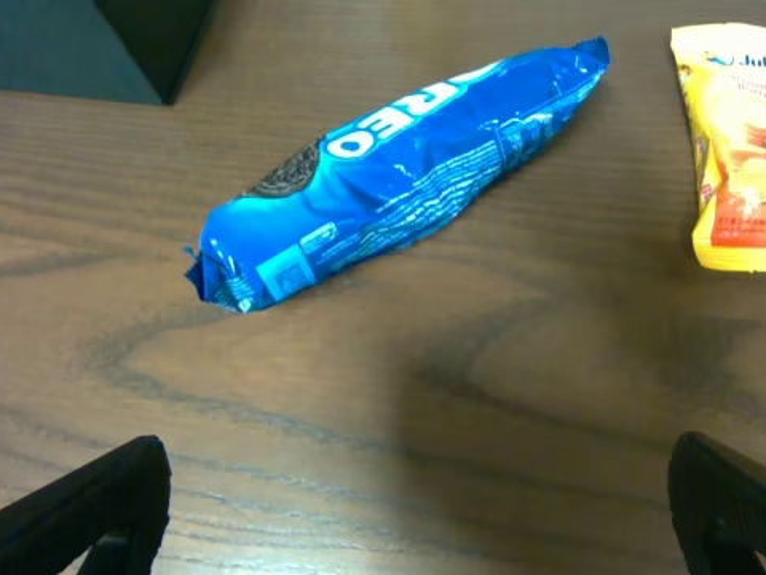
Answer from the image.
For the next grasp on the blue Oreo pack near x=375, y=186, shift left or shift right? left
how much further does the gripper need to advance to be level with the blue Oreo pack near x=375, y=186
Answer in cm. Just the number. 11.9
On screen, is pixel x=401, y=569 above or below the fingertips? below
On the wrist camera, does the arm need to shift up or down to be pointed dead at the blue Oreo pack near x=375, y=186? up
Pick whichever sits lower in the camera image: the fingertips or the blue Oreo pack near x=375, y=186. the fingertips
